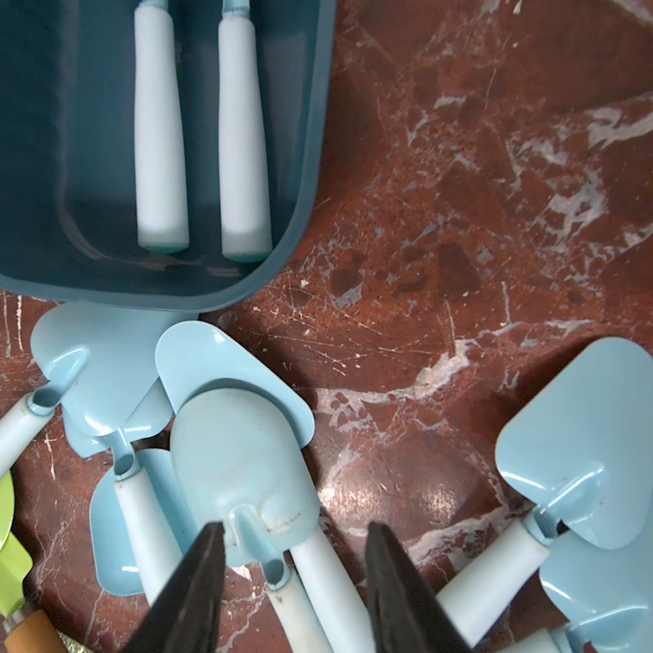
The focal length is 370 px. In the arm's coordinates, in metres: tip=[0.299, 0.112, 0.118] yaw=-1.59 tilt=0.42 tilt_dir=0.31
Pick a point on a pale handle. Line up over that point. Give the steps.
Pale handle: pixel (339, 606)
Spot straight below the gripper: (325, 410)
Offset right in the image ≈ 0.011 m
Offset up in the image ≈ -0.091 m
Image right, in the arm's axes = (cos(yaw), sin(yaw)) = (cos(-1.59), sin(-1.59)) = (-0.019, -1.000)
Image up, in the arm's axes = (-sin(yaw), cos(yaw)) = (1.000, -0.019)
Move = offset right × image right + offset up × image up = 0.011 × (-0.019, -1.000) + (-0.091) × (1.000, -0.019) = (-0.091, -0.009) m
New position = tip + move = (0.299, 0.112) + (-0.091, -0.009) = (0.208, 0.103) m
Distance to move = √((-0.091)² + (-0.009)²) = 0.091 m
Lined up before the move (within 0.02 m)? 0.091 ≥ 0.02, so no
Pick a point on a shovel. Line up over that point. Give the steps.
Shovel: pixel (578, 447)
Spot straight below the gripper: (325, 410)
Offset right in the image ≈ 0.121 m
Offset up in the image ≈ -0.006 m
Image right, in the arm's axes = (cos(yaw), sin(yaw)) = (cos(-1.59), sin(-1.59)) = (-0.019, -1.000)
Image up, in the arm's axes = (-sin(yaw), cos(yaw)) = (1.000, -0.019)
Move = offset right × image right + offset up × image up = 0.121 × (-0.019, -1.000) + (-0.006) × (1.000, -0.019) = (-0.008, -0.121) m
New position = tip + move = (0.299, 0.112) + (-0.008, -0.121) = (0.291, -0.009) m
Distance to move = √((-0.008)² + (-0.121)²) = 0.121 m
Lined up before the move (within 0.02 m)? 0.121 ≥ 0.02, so no
